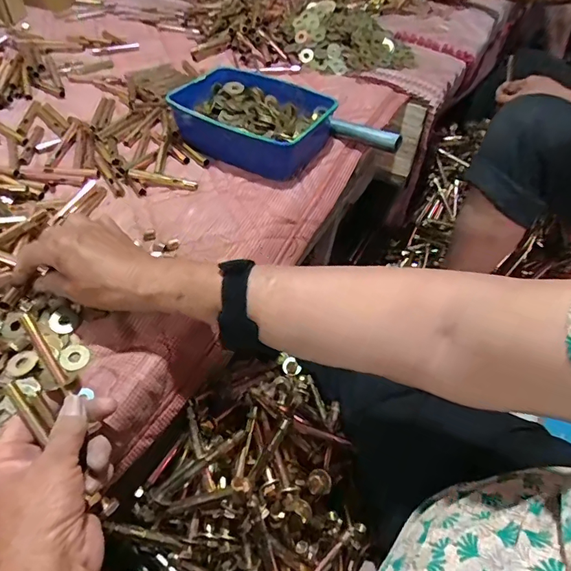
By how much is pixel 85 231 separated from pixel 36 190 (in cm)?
21.0

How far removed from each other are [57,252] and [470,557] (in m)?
0.389

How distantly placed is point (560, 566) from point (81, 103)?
2.586 ft

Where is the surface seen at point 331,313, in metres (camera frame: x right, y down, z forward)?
(0.036, 0.021, 0.338)

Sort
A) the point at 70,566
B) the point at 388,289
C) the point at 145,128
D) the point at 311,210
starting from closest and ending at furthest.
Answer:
the point at 70,566 < the point at 388,289 < the point at 311,210 < the point at 145,128

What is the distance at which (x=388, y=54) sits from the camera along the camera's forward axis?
854mm

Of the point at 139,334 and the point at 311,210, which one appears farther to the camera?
the point at 311,210

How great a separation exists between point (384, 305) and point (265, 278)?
95 millimetres

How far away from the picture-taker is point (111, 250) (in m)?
0.372

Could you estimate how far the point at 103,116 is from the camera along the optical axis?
660mm

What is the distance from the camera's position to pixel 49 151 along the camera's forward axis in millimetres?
589

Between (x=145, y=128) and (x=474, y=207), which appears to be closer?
(x=145, y=128)

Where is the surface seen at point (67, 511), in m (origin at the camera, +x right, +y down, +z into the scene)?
(-0.134, 0.139, 0.267)

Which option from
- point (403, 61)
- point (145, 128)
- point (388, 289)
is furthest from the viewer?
point (403, 61)

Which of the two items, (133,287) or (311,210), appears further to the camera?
(311,210)

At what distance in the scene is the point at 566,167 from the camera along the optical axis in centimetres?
72.5

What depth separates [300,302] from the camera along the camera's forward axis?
0.341 meters

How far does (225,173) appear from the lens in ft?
1.897

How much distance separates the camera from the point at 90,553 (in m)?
0.272

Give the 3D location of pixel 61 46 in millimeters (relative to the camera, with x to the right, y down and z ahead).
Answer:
(-417, -443, 807)

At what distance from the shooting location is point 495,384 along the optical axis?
0.291 m

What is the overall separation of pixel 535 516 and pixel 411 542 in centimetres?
10.3

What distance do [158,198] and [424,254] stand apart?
28.54 inches
